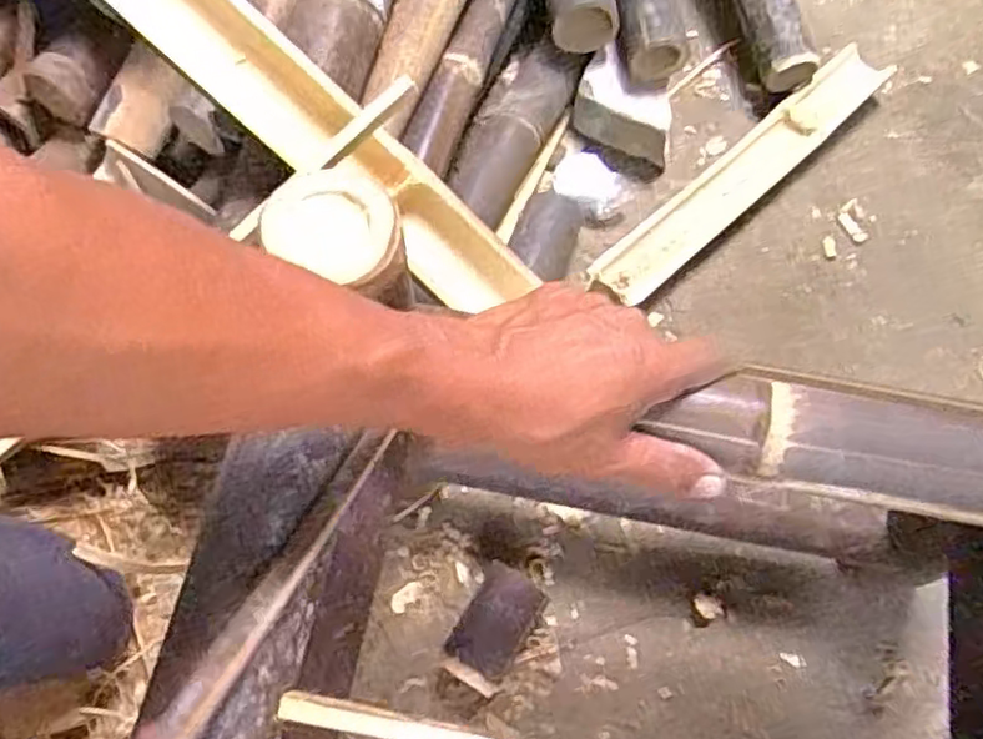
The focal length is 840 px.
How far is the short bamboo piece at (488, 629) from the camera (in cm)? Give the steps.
Edge pixels: (525, 572), (461, 683)
Physical span ≈ 11.4 cm
Span in the image = sqrt((525 - 461)^2 + (683 - 572)^2) = 128 px
Depth = focal length * physical span / span in the image = 840 * 11.4 / 128 = 74.8 cm
